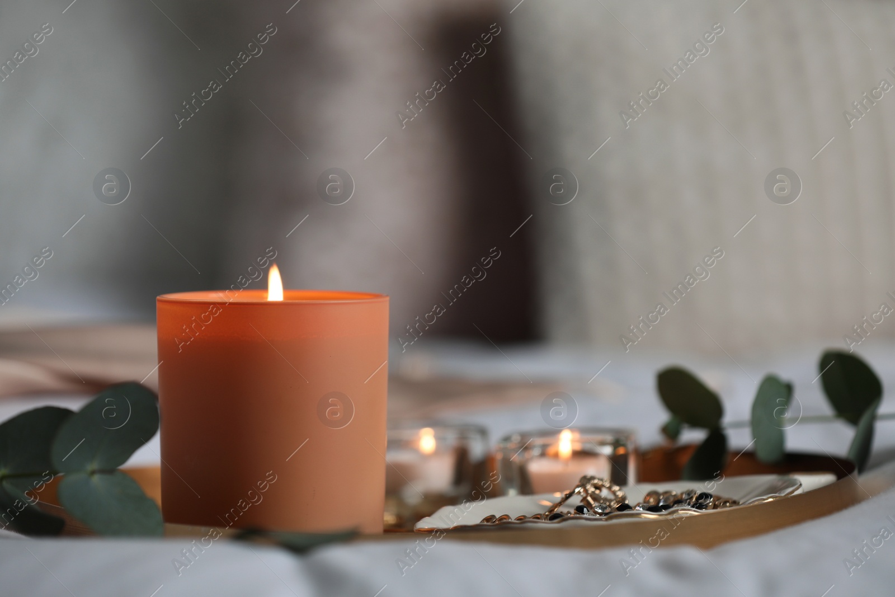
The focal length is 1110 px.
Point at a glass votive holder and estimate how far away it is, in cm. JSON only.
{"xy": [566, 459], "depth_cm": 50.1}
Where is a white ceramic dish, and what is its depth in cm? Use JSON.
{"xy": [635, 494], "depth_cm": 42.3}
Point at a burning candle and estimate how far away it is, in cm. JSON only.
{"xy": [272, 408], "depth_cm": 36.5}
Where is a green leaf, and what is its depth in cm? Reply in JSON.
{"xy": [295, 538], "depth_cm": 31.8}
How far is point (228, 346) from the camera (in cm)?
36.6
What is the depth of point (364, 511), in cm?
37.9
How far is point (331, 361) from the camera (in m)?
0.37
